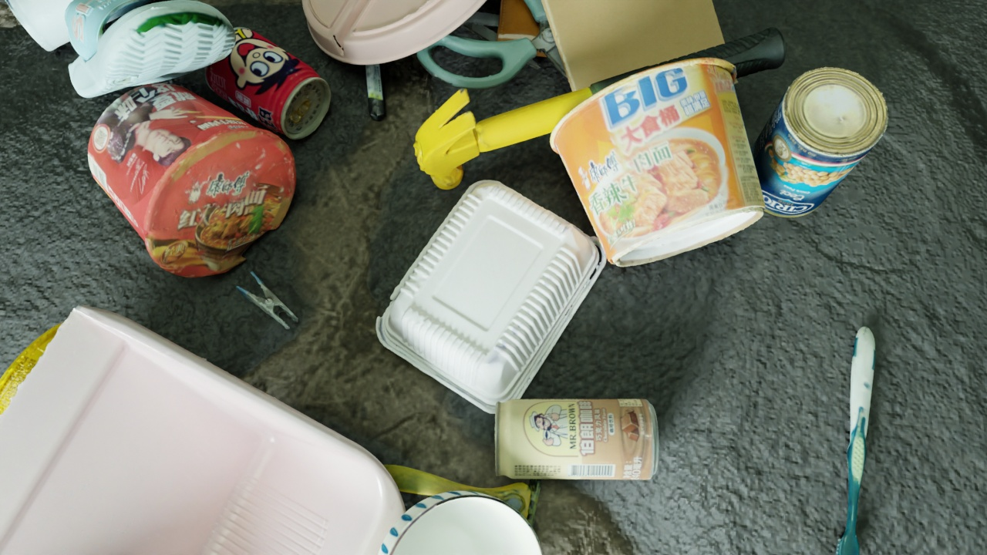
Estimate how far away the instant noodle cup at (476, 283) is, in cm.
56.6
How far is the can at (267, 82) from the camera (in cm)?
63.1
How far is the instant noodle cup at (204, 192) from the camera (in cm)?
57.6
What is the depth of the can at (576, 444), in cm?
52.3
